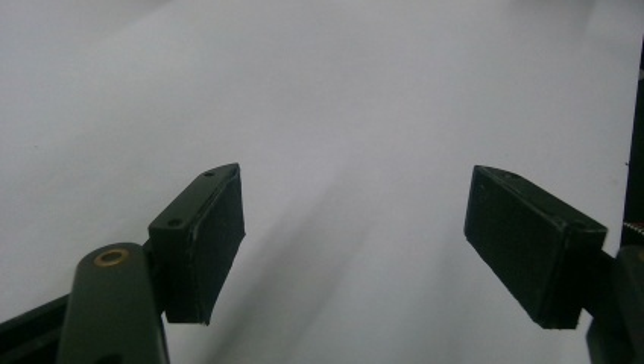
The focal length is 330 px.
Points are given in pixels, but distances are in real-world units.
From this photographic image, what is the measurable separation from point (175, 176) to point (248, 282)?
0.183 feet

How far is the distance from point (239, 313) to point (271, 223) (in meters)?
0.037

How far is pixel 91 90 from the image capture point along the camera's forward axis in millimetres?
153

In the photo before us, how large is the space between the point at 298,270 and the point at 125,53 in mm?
140

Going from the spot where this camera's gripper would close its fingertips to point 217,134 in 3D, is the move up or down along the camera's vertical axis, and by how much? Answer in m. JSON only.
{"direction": "up", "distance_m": 0.025}

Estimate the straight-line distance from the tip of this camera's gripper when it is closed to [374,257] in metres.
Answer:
0.045

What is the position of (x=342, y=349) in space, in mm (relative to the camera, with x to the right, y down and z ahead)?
(8, 63, 123)

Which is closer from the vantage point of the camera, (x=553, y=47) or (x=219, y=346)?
(x=219, y=346)

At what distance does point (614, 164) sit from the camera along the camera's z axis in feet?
0.644

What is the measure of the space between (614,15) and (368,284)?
1.041ft

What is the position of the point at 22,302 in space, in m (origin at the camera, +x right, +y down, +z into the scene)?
(-0.102, 0.041, 0.112)

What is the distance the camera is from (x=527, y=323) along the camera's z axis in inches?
5.58

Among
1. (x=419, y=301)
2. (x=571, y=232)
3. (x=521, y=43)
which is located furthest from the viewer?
(x=521, y=43)

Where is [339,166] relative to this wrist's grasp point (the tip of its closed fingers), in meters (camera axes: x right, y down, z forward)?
(-0.002, -0.010, 0.048)

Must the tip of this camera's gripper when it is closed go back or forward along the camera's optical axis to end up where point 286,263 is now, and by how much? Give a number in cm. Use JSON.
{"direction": "forward", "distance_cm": 2.2}

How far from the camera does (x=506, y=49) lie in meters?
0.228

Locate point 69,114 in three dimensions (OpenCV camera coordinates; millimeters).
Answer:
(-113, -30, 146)

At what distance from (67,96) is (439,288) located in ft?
0.616

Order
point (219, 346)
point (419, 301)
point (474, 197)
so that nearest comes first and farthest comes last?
point (474, 197) < point (219, 346) < point (419, 301)

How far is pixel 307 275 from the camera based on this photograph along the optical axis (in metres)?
0.134

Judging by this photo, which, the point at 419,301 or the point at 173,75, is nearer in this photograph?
the point at 419,301

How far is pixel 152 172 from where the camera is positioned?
14.1 cm

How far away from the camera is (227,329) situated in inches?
4.69

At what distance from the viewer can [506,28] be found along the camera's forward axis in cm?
24.0

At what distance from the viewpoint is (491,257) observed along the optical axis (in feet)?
0.294

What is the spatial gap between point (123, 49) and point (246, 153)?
87 millimetres

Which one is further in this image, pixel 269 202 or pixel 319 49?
pixel 319 49
